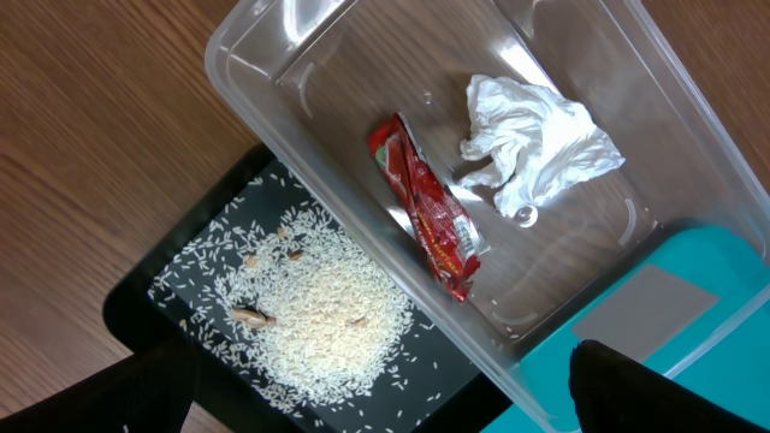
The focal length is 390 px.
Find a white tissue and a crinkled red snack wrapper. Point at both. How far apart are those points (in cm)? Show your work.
White tissue: at (546, 144), depth ≈ 25.8 cm
Crinkled red snack wrapper: at (450, 239), depth ≈ 29.1 cm
Offset across the image ≈ 8.7 cm
Depth offset = 29.1 − 25.8 = 3.3 cm
Straight-line distance = √(offset across the image² + depth offset²) = √(8.7² + 3.3²) = 9.3 cm
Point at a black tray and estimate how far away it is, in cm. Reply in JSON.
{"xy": [472, 402], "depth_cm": 33.4}
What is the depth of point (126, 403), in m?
0.070
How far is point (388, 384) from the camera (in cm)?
33.7
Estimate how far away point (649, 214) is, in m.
0.322
